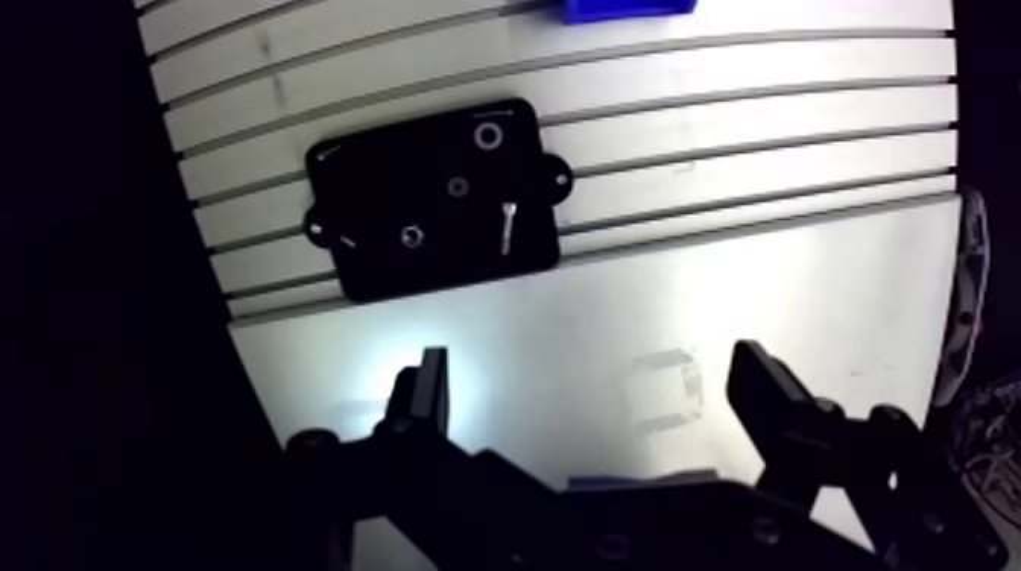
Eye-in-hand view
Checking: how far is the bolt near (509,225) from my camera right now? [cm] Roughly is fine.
Somewhere near 50 cm.

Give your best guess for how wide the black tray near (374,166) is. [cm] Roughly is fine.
It measures about 15 cm.

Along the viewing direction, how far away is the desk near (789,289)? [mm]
525 mm, roughly.

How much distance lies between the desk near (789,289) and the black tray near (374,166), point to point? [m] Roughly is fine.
Best guess: 0.41 m.

